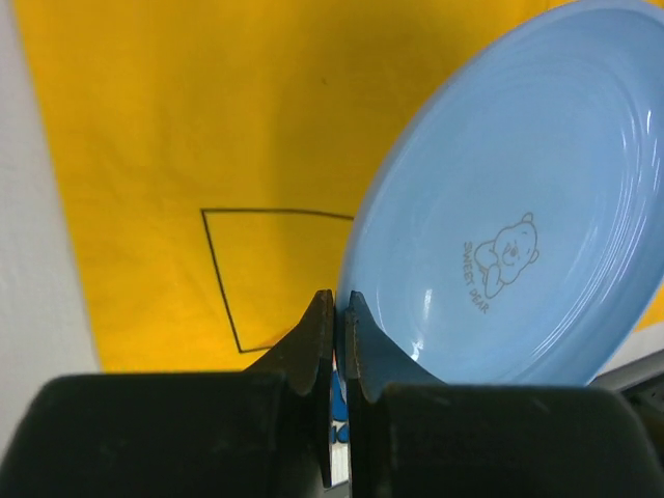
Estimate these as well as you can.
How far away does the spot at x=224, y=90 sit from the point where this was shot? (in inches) That's 7.7 inches.
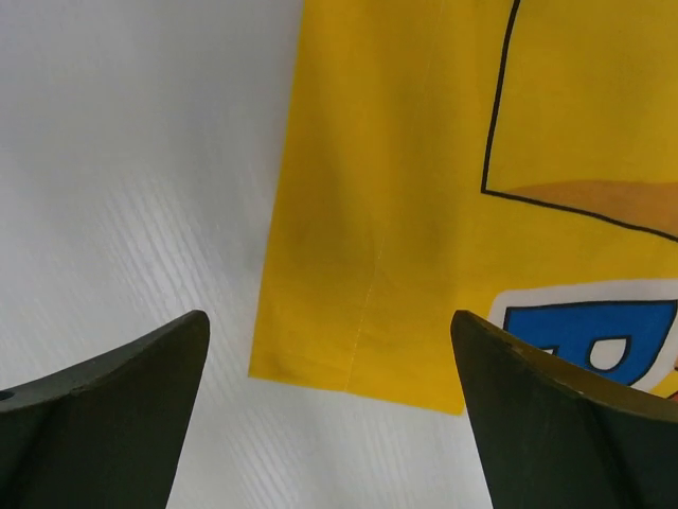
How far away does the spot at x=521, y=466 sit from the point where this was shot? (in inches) That's 3.7 inches.
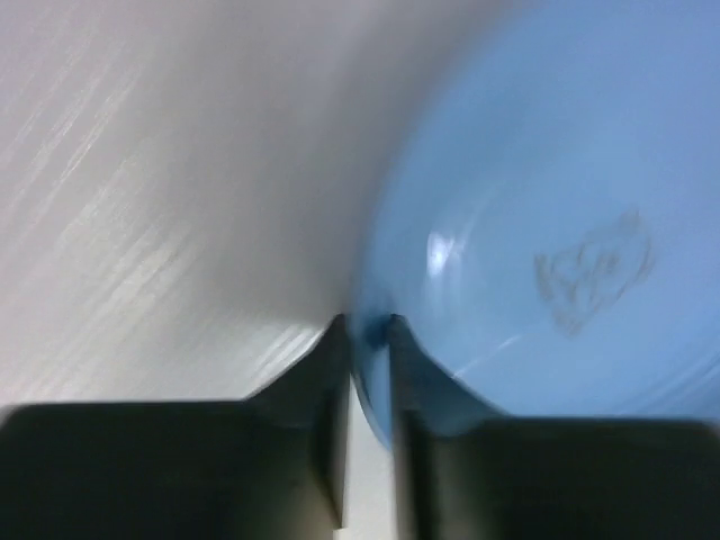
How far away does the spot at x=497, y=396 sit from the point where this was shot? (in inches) That's 6.7 inches.
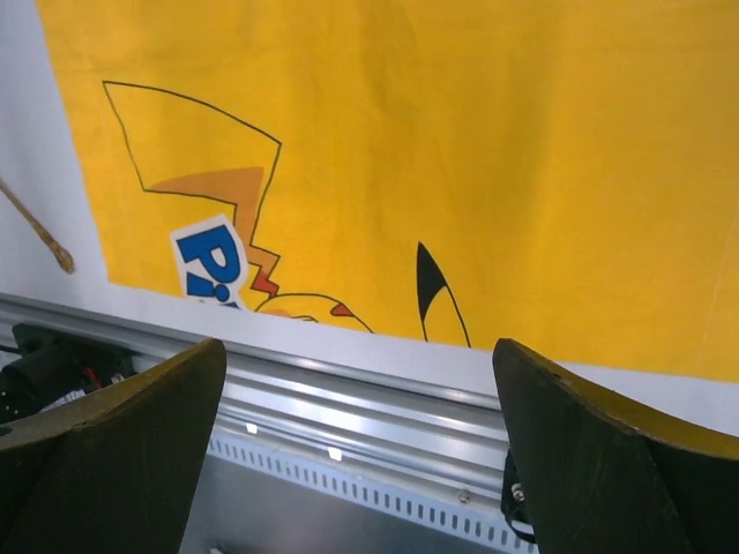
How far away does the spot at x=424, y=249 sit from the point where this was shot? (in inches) That's 12.5 inches.
